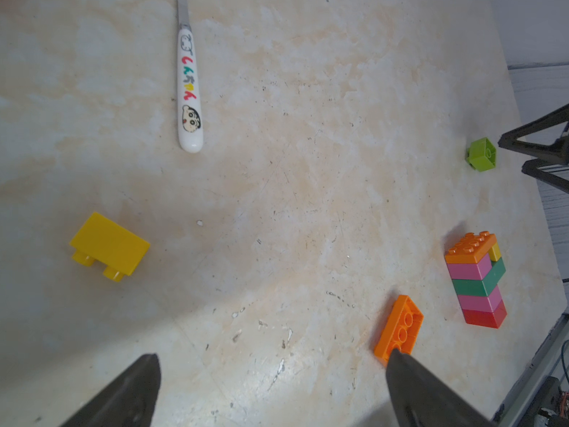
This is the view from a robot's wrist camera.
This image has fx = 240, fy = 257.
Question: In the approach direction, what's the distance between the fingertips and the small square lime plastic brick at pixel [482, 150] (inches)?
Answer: Close to 11 in.

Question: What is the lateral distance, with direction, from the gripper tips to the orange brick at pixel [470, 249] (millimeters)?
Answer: About 230 mm right, I think.

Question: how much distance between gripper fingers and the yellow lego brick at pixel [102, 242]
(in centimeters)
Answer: That's about 10 cm.

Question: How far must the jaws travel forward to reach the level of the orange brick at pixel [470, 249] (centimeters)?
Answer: Estimated 17 cm.

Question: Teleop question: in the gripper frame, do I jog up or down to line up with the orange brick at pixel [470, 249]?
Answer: Go down.

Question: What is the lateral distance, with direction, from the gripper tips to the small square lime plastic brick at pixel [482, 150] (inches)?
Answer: Close to 12 in right.

